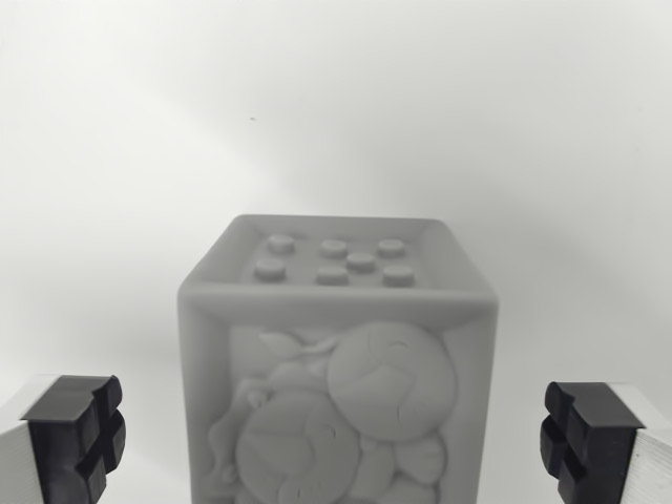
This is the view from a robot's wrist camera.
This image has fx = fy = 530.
additional distance the spot at (167, 353) beyond the spot at (637, 35)	2.1 centimeters.
additional distance the spot at (164, 370) beyond the spot at (40, 77)	2.1 centimeters.
real distance the spot at (167, 353) to the spot at (466, 181)	9.2 centimeters.
sensor-to-spot at (89, 181) distance	12.9 centimeters.
the spot at (89, 181) distance from the spot at (407, 173)	7.9 centimeters.
the spot at (407, 173) observed depth	13.0 centimeters.
estimated depth of the spot at (466, 181)	13.0 centimeters.
